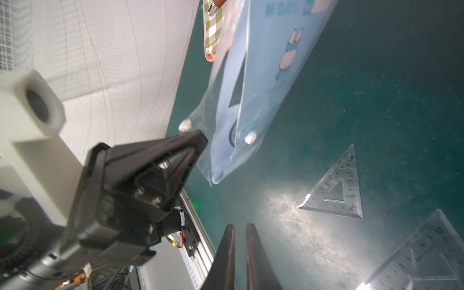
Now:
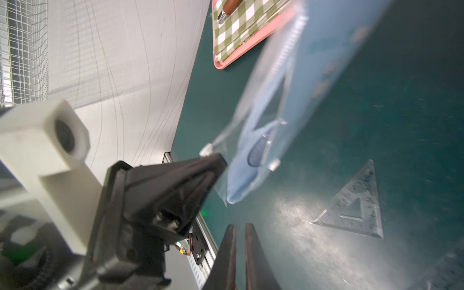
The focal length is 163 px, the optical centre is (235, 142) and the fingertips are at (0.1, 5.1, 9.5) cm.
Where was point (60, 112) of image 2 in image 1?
[32, 81]
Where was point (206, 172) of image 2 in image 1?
[187, 149]
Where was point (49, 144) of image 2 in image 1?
[21, 109]
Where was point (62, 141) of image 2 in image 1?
[36, 110]
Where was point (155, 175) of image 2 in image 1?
[135, 151]
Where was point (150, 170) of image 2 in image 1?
[130, 147]
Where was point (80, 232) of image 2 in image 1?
[60, 204]
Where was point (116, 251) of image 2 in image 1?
[96, 216]
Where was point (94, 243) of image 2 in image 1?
[75, 214]
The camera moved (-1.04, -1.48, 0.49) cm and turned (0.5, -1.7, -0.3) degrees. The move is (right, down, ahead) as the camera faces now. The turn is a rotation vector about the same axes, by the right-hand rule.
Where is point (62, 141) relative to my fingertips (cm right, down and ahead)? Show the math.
Same point in image 1: (36, 110)
Lens distortion: small
Corrected for the turn = (36, 110) rotated by (-0.5, 1.7, 0.3) degrees = (48, 112)
Parallax in y = 112 - 141 = -29 px
Pixels from centre = 112 - 142 = -30 px
Depth = (focal length * move down - pixels from centre * move ahead) / parallax = (163 * (-1.48) - (-30) * 0.49) / (-29) = (-241.24 - (-14.7)) / (-29) = -226.54 / (-29) = 7.8 cm
Right of the camera = (x - centre x) * depth / focal length = (62 - 235) * 7.8 / 163 = -8.3 cm
Down from the camera = (y - centre y) * depth / focal length = (141 - 142) * 7.8 / 163 = 0.0 cm
Offset = (right, down, depth) - fingertips = (-8.3, 0.0, 7.8) - (0.1, 5.1, 9.5) = (-8.4, -5.1, -1.7) cm
Is that point where the fingertips would close? no
